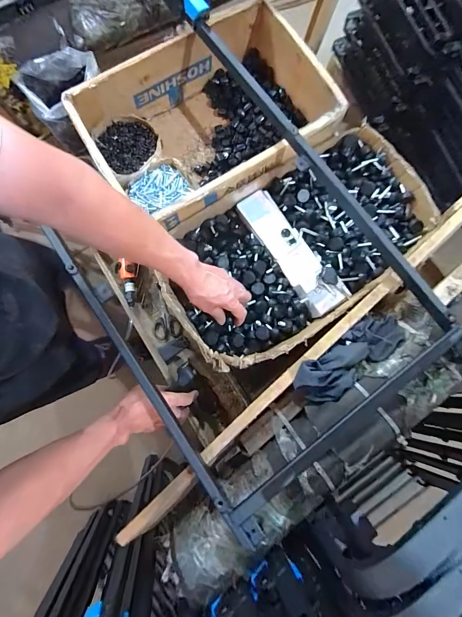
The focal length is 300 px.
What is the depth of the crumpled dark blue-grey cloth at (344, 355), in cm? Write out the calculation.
Endpoints: (299, 398), (399, 324)
Actual span: about 22.4 cm
Apparent span = sqrt((399 - 299)^2 + (398 - 324)^2) = 124 px
Depth = focal length * actual span / apparent span = 300 * 22.4 / 124 = 54.2 cm
